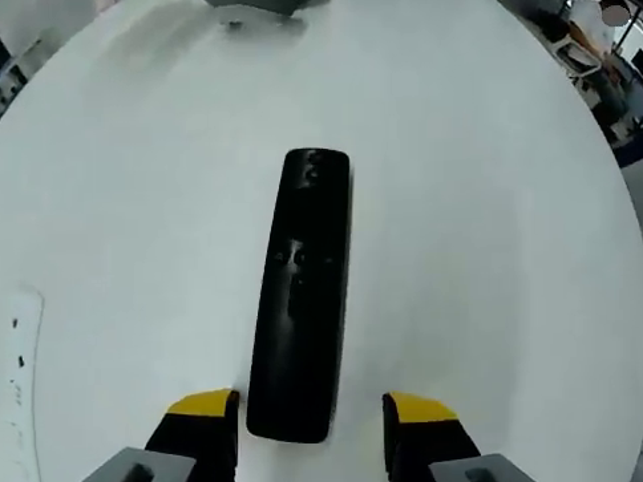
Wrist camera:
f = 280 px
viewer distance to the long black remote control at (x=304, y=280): 5 inches
